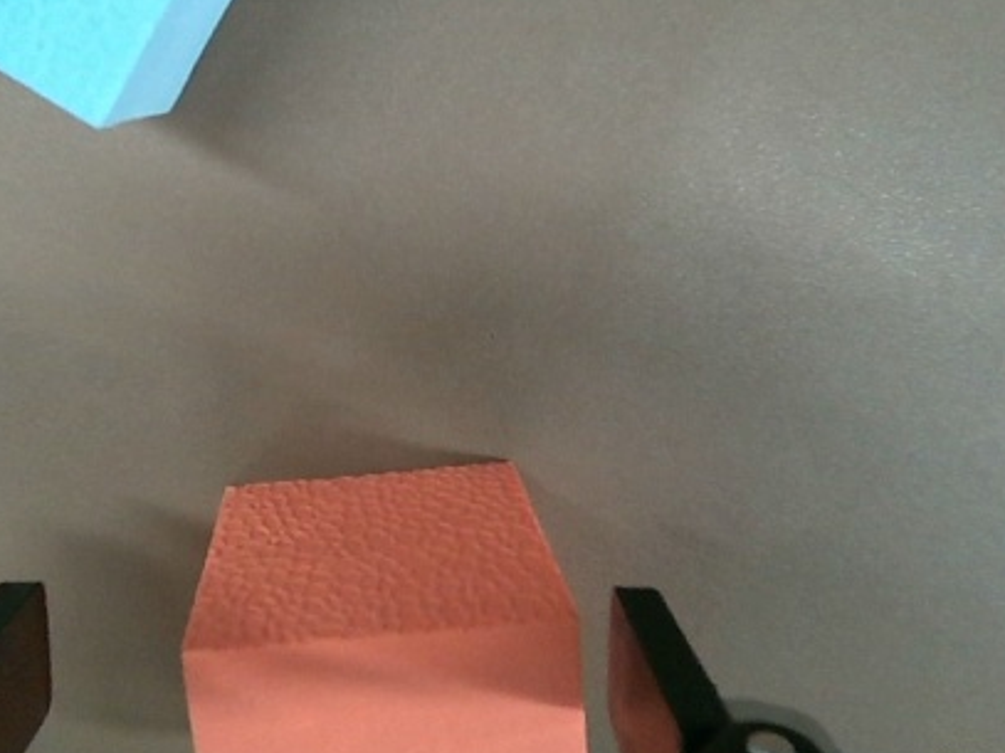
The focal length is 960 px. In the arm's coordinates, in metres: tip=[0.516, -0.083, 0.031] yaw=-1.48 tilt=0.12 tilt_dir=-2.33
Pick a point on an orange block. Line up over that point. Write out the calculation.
Orange block: at (381, 665)
Where the gripper would land: (328, 641)
Error right in the picture: about 0.008 m
Error up in the picture: about 0.007 m (measured in the arm's xy plane; from this camera angle, the point appears below the landing spot)
Picture right, in the arm's axes = (cos(yaw), sin(yaw)) = (cos(-1.48), sin(-1.48)) = (0.091, -0.996)
Picture up, in the arm's axes = (-sin(yaw), cos(yaw)) = (0.996, 0.091)
Move = error right * picture right + error up * picture up = 0.008 * (0.091, -0.996) + 0.007 * (0.996, 0.091) = (0.008, -0.007) m
Target = tip + move = (0.516, -0.083) + (0.008, -0.007) = (0.524, -0.090) m
Distance to move = sqrt(0.008^2 + (-0.007)^2) = 0.011 m
Already lined up (within 0.02 m)? 0.011 < 0.02, so yes
